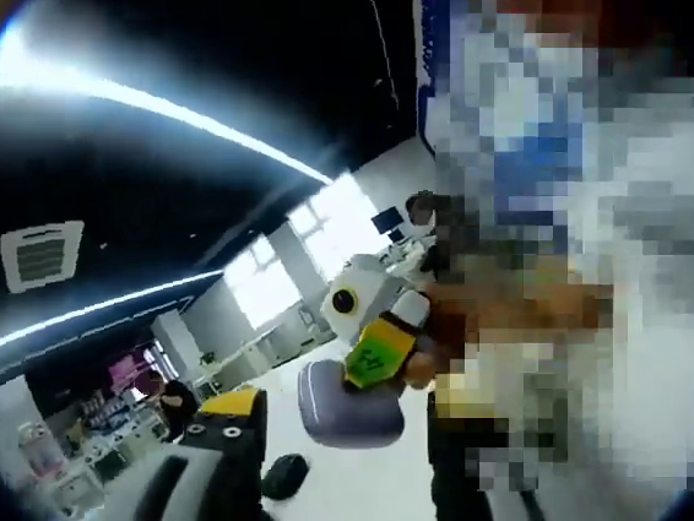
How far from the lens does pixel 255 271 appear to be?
509.3 centimetres

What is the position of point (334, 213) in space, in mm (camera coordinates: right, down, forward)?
(-237, -861, 4728)

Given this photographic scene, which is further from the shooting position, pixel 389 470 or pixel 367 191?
pixel 367 191

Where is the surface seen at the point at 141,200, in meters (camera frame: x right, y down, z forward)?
(-2.089, -0.638, 1.967)

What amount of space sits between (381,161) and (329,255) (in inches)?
79.43

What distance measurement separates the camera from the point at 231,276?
5.214 meters

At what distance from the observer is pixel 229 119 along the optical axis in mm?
2020

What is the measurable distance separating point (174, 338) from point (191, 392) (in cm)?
369.3

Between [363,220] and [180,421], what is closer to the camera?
[180,421]

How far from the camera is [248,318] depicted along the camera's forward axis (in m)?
5.120

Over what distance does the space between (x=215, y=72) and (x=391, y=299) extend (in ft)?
7.266

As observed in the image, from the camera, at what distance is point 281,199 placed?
14.014ft

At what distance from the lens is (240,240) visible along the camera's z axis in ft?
15.241

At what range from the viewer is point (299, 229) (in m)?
4.874

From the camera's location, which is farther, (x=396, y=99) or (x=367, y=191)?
(x=367, y=191)

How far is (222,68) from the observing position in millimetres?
1434

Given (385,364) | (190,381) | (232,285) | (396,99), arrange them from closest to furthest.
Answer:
(385,364)
(190,381)
(396,99)
(232,285)

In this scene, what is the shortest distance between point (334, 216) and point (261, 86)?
9.843 ft

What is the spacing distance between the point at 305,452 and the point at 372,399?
1.165 feet

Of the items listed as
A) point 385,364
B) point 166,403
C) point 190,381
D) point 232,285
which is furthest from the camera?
point 232,285

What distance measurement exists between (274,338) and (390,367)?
16.510ft

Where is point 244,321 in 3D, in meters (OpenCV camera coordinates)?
(-2.197, 1.302, 5.126)

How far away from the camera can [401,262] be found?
2342 mm
